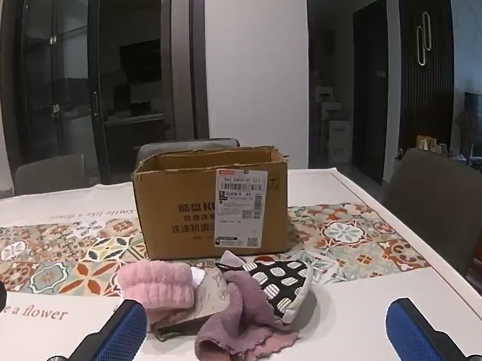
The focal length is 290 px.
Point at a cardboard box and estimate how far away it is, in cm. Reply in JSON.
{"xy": [183, 221], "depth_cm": 43.2}
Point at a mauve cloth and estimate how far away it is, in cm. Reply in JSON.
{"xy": [246, 332], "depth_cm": 30.6}
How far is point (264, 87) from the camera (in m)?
1.560
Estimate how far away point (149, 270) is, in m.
0.292
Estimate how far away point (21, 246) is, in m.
0.497
